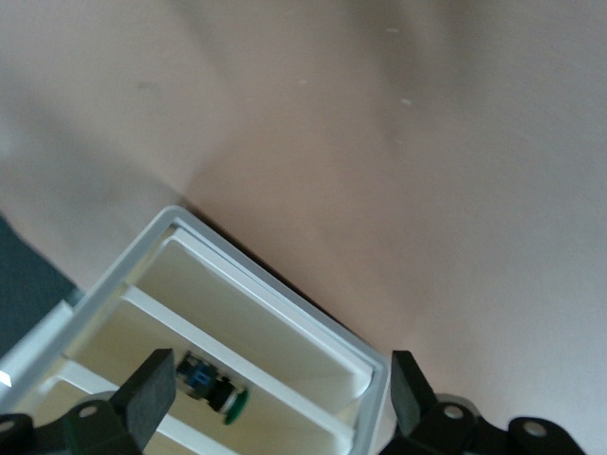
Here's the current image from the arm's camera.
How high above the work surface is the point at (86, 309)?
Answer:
12.3 centimetres.
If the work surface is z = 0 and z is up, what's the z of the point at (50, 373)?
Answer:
16.6 centimetres.
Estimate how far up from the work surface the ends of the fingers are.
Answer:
13.0 centimetres.
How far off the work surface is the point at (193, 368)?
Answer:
9.9 centimetres.
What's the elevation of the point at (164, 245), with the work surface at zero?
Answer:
4.1 centimetres.
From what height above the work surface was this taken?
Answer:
18.6 centimetres.
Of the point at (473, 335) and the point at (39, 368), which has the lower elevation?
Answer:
The point at (473, 335).
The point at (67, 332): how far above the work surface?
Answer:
14.2 centimetres.
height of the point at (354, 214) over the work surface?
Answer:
0.0 centimetres.
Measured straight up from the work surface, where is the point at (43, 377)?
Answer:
17.1 centimetres.
